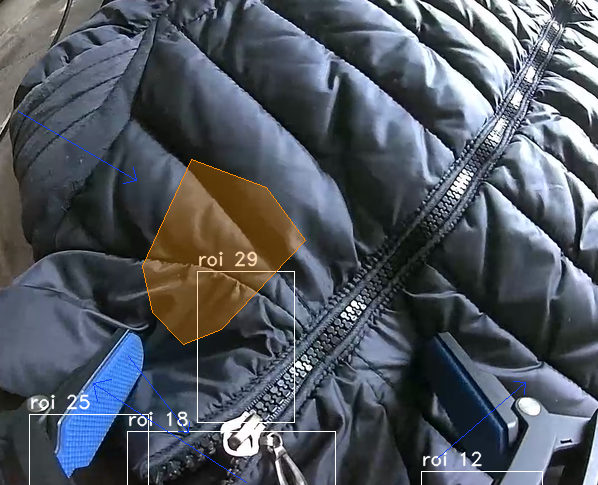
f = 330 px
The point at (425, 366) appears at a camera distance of 109 mm.
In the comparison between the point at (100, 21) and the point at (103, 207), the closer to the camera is the point at (103, 207).
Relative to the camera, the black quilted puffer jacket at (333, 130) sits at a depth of 131 mm.
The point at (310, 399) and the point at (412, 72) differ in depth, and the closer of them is the point at (310, 399).
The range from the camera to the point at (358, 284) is 119 mm.
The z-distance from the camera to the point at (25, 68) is 249 mm.
